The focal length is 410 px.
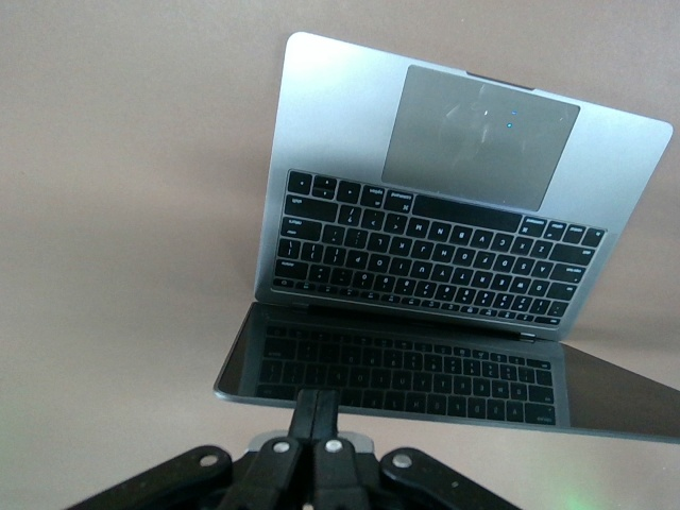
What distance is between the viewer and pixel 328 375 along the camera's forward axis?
26.9cm

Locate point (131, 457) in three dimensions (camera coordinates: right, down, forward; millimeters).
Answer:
(-222, 207, 427)

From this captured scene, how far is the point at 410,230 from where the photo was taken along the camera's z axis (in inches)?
13.09

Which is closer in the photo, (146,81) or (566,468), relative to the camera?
(146,81)

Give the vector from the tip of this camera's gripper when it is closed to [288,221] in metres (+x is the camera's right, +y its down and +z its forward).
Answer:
(-0.033, -0.092, 0.158)

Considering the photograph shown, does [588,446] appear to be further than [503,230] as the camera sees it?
Yes

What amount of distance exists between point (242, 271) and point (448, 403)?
19.1 centimetres

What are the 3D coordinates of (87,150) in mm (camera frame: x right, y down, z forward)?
(-184, -79, 294)

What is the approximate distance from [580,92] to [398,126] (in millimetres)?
140

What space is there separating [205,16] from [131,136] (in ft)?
0.32

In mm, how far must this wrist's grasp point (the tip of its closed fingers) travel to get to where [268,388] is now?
85

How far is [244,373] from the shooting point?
250mm

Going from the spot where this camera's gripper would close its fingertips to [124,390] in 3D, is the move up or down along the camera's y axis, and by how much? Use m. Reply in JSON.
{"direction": "down", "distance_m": 0.062}

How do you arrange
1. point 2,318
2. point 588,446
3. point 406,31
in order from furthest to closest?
point 588,446
point 2,318
point 406,31

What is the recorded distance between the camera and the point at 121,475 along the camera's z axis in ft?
1.43

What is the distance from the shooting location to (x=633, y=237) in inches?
14.15

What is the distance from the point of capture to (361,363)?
0.29 meters

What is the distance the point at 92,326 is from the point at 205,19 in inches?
10.48

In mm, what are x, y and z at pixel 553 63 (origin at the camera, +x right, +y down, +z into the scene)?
(151, -142, 294)

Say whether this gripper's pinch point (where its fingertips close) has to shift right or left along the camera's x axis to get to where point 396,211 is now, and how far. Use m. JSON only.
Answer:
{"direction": "right", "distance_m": 0.053}

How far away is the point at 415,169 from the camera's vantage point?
312 millimetres

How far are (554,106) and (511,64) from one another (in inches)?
1.79

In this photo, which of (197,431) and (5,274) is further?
(197,431)

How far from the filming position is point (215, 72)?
27.9cm

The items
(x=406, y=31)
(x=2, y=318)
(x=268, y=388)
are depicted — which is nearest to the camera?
(x=268, y=388)

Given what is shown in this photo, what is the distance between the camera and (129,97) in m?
0.28

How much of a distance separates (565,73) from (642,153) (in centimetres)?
9.5
